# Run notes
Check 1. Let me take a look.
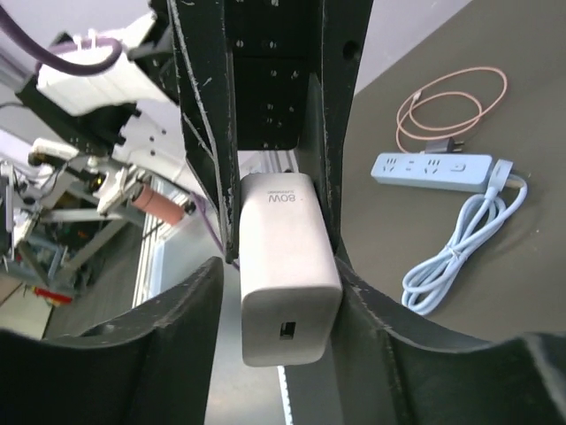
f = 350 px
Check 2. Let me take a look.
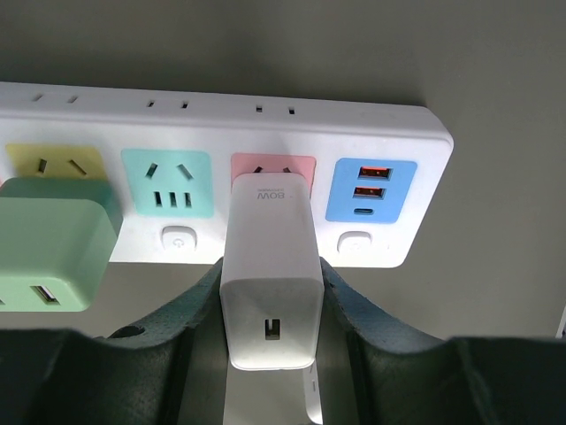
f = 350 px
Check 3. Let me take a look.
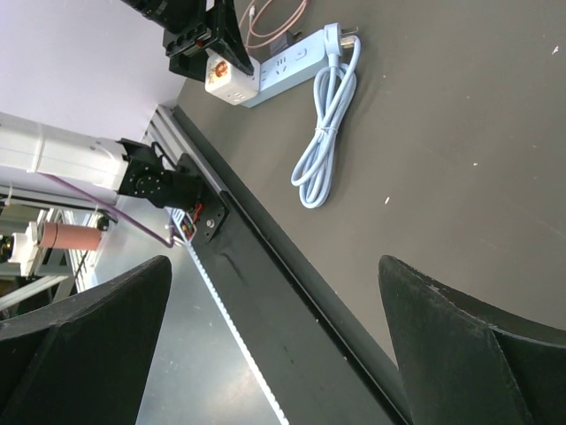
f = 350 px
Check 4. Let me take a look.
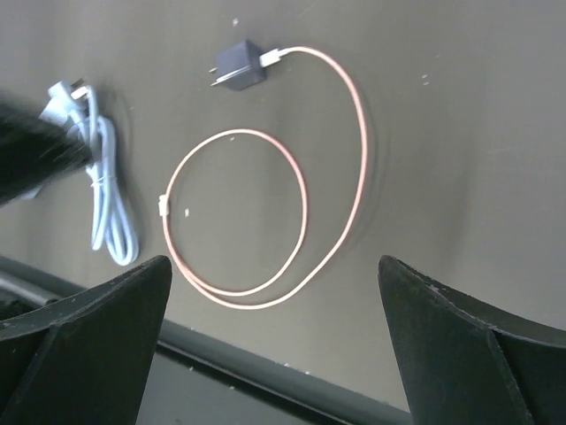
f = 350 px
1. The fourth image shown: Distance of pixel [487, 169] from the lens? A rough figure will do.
~223 mm
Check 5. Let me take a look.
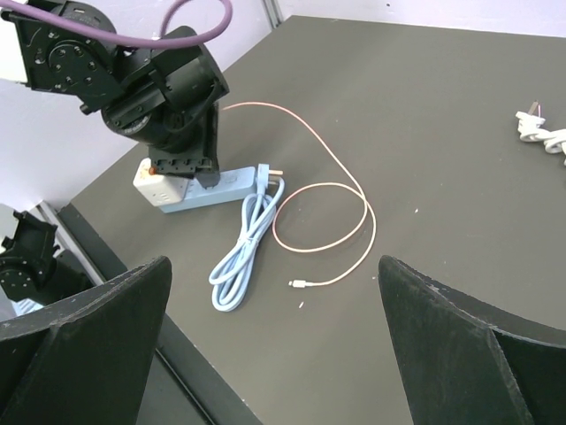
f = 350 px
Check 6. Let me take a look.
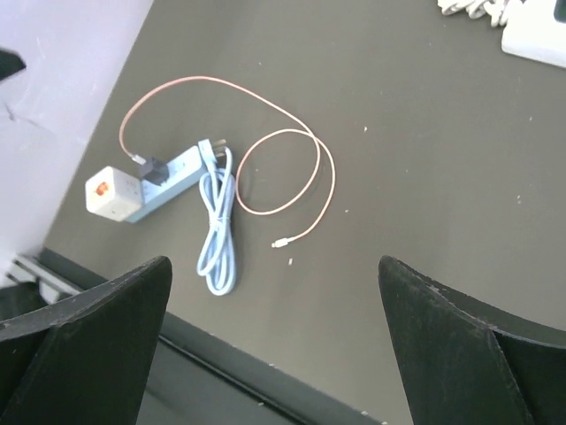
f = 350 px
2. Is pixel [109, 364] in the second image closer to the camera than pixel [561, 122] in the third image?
yes
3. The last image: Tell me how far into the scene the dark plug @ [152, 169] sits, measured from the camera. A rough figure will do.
~502 mm
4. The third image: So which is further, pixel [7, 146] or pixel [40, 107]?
pixel [40, 107]
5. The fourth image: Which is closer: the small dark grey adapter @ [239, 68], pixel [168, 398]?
the small dark grey adapter @ [239, 68]
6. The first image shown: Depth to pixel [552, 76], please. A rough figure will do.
~458 mm
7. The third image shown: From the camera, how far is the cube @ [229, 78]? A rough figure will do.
~464 mm
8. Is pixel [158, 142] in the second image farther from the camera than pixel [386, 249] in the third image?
no
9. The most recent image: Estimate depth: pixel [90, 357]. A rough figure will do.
~86 mm
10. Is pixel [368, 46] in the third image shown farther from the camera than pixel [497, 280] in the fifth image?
yes
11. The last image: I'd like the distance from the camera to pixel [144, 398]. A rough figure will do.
~448 mm
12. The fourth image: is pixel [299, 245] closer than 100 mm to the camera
no
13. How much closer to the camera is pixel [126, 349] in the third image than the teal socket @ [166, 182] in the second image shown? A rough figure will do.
26 mm
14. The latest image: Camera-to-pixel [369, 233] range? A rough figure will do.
~382 mm
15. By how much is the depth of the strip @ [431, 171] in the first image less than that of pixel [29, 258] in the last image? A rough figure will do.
211 mm
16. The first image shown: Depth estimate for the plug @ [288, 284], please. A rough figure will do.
~102 mm
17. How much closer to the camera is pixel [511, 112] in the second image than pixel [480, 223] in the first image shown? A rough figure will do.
259 mm
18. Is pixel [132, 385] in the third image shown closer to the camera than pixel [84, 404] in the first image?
no
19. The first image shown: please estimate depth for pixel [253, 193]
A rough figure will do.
~130 mm
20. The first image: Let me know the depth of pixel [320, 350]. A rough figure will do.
~124 mm
